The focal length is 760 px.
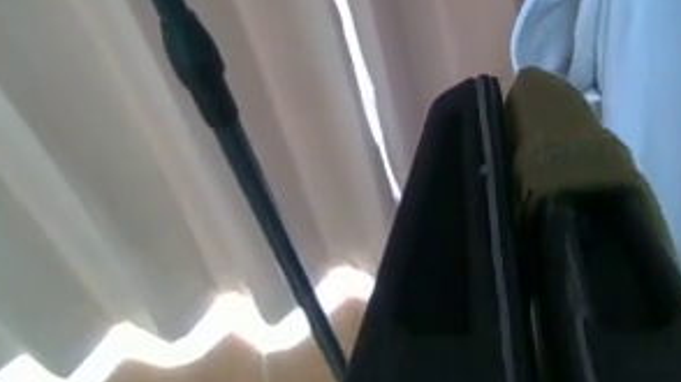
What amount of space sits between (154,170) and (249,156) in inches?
18.23

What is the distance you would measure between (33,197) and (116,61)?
269mm

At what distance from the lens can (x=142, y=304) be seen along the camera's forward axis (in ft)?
4.191

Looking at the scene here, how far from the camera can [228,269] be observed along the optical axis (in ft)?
4.049

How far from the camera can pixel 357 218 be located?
1.163m

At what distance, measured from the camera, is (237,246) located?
1.185 meters

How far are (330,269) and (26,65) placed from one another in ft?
1.829

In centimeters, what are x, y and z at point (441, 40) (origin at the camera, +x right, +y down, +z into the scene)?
(12.3, -18.5, 90.9)

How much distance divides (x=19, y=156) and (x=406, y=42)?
0.502 meters

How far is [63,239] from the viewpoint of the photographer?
1.129 m

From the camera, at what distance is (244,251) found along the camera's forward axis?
3.922ft

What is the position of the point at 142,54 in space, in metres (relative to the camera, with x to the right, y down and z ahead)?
(-0.222, -0.157, 0.890)

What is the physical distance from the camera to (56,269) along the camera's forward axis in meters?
1.177

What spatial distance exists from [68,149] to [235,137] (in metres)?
0.484

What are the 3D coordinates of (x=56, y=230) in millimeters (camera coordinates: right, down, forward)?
(-385, 51, 1110)

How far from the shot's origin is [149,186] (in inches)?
41.90

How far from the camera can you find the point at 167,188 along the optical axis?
1.073m
